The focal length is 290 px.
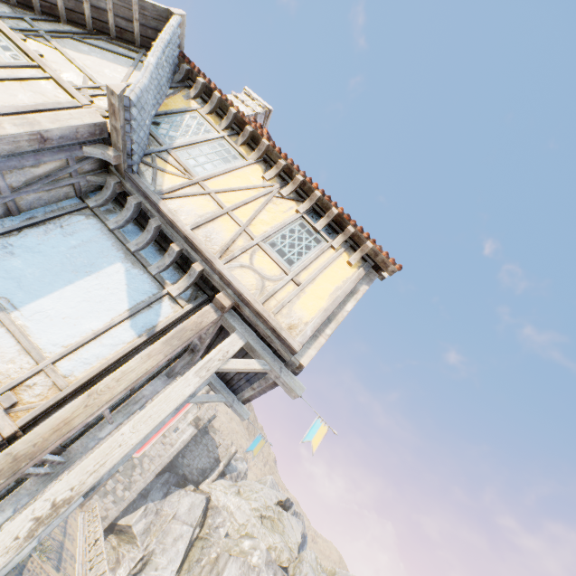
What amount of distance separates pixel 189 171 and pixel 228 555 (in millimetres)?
37552

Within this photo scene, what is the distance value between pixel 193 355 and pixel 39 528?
376 cm

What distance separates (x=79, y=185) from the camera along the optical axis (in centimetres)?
465

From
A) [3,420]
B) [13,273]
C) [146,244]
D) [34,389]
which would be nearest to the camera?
[3,420]

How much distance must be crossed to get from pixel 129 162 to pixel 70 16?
4026 millimetres

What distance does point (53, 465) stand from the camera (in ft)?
16.3

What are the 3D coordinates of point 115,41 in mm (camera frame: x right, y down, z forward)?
(-3654, -5226, 6115)

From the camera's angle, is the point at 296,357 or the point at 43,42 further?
the point at 43,42

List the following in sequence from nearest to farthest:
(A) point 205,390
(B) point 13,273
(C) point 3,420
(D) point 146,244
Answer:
(C) point 3,420, (B) point 13,273, (D) point 146,244, (A) point 205,390

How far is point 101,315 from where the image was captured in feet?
13.4

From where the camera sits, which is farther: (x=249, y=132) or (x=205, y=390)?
(x=205, y=390)

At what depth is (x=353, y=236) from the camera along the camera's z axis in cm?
621

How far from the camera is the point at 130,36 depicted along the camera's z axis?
6122 millimetres

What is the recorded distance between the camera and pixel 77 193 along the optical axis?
473 centimetres

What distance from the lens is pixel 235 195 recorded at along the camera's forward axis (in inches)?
219

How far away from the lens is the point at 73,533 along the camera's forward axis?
2058 cm

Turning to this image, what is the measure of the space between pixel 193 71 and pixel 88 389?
6.74 m

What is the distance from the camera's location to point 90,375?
366cm

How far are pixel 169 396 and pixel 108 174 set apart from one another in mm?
3731

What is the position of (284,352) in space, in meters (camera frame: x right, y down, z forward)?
(-0.06, 1.00, 4.50)

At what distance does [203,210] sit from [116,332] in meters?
2.39

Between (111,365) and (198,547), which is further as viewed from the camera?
(198,547)

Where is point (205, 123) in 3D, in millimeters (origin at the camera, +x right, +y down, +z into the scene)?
(-1783, -3568, 6260)
